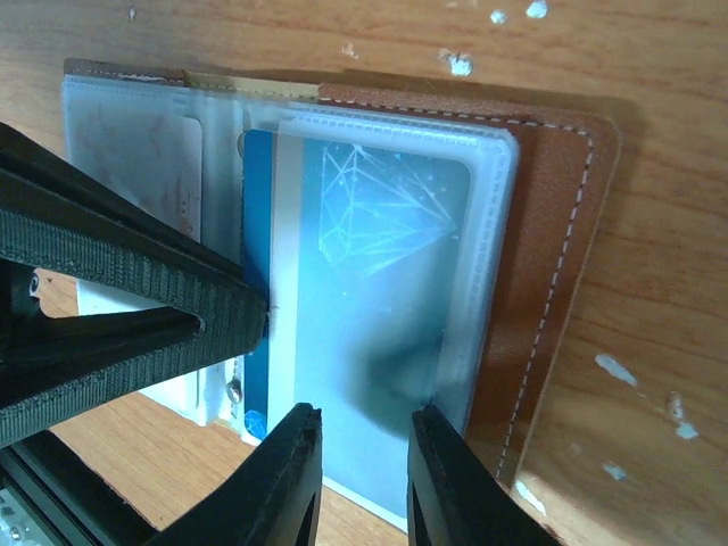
The camera's distance to point (55, 518) is greater than its distance to point (352, 129) by 17.5 centimetres.
From where the picture was taken, point (362, 349) is about 9.8 centimetres away.
In this image, the depth of point (338, 295) is roughly 9.8 centimetres.
